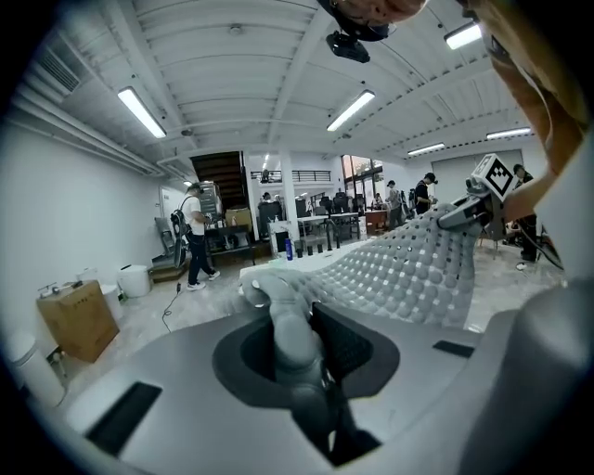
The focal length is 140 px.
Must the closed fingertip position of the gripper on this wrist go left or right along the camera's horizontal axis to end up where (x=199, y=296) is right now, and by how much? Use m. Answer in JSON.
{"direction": "left", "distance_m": 1.428}

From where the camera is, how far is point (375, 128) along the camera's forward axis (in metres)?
2.697

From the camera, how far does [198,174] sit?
10.264 ft

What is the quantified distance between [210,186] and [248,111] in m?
1.838

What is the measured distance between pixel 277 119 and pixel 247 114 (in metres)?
0.578

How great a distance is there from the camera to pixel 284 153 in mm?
3121

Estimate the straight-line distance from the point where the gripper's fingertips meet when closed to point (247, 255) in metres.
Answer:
3.244

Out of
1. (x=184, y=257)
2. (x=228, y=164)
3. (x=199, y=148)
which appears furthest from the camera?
(x=228, y=164)

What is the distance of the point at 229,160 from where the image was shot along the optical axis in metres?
3.242

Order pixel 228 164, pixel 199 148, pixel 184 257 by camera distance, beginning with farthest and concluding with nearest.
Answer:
pixel 228 164 → pixel 199 148 → pixel 184 257

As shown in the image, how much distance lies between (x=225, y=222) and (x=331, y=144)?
138.44 inches

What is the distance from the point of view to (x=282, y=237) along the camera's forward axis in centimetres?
286.5

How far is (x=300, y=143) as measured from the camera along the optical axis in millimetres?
3250

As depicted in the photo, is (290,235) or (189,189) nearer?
(189,189)

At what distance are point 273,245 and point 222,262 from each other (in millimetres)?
1228

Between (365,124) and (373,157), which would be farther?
(373,157)

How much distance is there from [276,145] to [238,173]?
4.634ft

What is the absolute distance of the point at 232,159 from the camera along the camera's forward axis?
10.519ft

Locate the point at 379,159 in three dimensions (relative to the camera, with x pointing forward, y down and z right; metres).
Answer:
(4.165, -2.663, 2.798)

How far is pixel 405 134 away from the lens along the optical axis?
2.789m

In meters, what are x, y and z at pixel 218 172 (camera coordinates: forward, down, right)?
(3.373, -1.744, -2.232)

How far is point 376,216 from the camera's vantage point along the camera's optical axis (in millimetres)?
4212

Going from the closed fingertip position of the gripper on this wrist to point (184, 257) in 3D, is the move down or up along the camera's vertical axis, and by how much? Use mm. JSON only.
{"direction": "down", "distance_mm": 269}

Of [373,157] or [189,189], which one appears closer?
[189,189]

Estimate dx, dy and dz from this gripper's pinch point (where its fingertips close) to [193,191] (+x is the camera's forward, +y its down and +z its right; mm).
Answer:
(1690, -720, -1630)

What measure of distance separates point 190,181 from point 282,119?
3.677 meters

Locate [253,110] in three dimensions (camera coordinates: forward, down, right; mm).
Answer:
(1917, -2189, -798)
